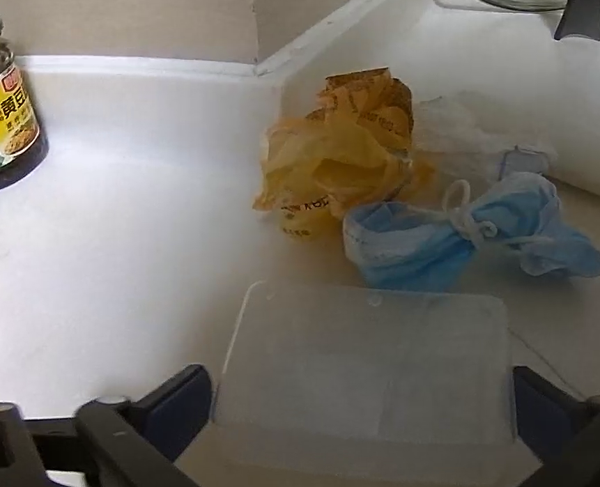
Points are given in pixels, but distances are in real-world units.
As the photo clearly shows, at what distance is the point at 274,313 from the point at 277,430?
0.129ft

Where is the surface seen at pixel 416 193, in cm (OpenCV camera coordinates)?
(4.4, -1.9, 19.5)

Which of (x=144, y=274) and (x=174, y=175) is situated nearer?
(x=144, y=274)

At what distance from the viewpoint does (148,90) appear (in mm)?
270

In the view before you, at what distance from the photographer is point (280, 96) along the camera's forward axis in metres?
0.242

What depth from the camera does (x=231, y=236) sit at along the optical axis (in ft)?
0.787

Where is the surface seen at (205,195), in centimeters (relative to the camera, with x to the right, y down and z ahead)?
(-4.9, -2.5, 26.6)

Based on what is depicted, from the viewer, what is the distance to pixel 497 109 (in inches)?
10.31

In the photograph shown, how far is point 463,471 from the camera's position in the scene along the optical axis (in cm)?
12.9

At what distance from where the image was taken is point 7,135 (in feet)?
0.917

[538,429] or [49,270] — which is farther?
[49,270]

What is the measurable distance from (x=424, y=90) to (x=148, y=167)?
191 millimetres

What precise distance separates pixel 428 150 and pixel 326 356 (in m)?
0.122

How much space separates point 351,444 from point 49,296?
0.161 m

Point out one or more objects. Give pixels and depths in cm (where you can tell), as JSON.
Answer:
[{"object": "crumpled yellow wrapper", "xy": [345, 146], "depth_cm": 17.2}, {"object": "clear plastic box", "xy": [365, 363]}, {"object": "blue face mask", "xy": [463, 240], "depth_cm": 18.7}]

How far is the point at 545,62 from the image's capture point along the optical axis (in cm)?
38.7

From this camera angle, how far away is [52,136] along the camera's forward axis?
12.90 inches

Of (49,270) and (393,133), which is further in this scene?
(49,270)
